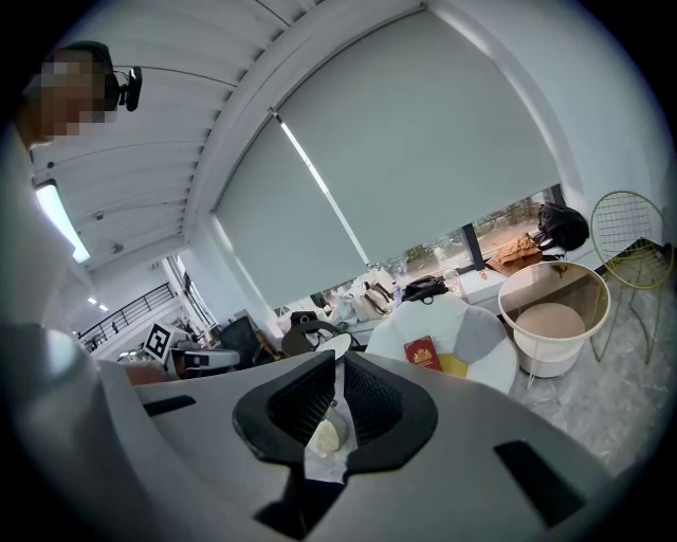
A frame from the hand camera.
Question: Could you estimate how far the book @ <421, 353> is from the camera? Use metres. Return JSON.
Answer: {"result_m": 0.822}

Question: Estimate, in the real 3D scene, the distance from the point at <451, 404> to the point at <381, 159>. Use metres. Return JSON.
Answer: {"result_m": 1.315}

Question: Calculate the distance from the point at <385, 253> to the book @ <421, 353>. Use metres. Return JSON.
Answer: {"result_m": 0.782}

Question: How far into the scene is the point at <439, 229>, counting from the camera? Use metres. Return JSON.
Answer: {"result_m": 1.026}

